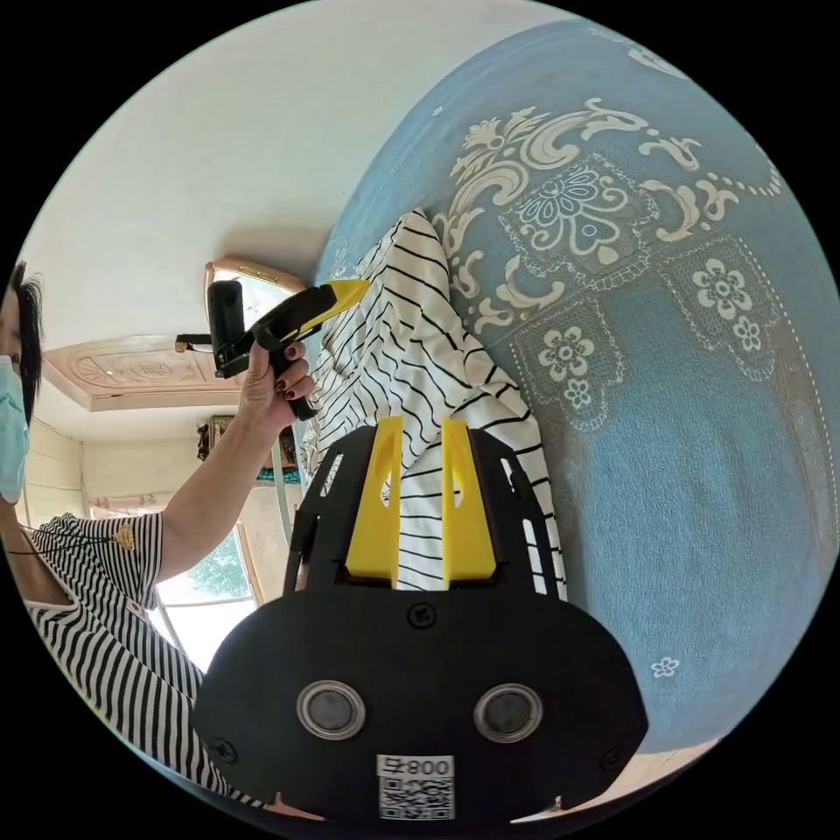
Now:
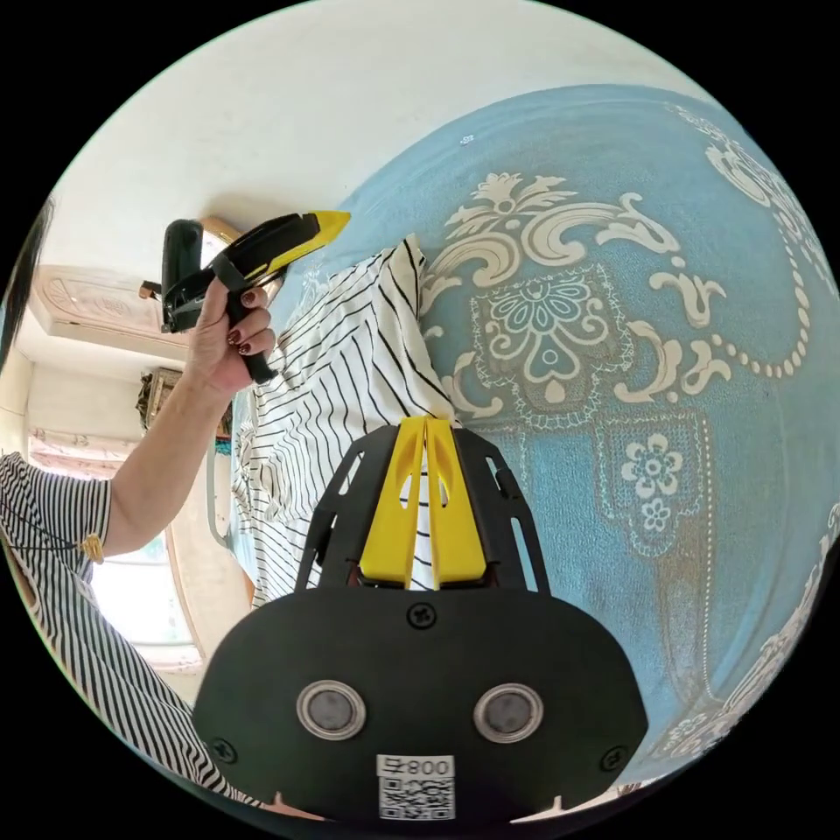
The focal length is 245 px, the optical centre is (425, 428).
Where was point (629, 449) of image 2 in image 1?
[695, 278]
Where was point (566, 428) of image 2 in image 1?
[632, 280]
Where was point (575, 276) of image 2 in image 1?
[579, 168]
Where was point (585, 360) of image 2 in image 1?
[620, 221]
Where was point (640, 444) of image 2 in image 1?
[702, 271]
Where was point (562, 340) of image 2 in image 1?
[593, 215]
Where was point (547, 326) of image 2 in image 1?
[575, 209]
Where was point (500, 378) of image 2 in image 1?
[553, 264]
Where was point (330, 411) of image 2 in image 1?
[387, 378]
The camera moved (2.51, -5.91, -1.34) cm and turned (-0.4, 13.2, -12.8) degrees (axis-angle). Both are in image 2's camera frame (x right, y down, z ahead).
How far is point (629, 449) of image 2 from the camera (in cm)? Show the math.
In image 1: (695, 278)
Lens distortion: too large to triangulate
Depth ≈ 10.8 cm
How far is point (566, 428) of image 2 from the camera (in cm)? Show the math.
In image 1: (632, 280)
Lens distortion: too large to triangulate
Depth ≈ 13.2 cm
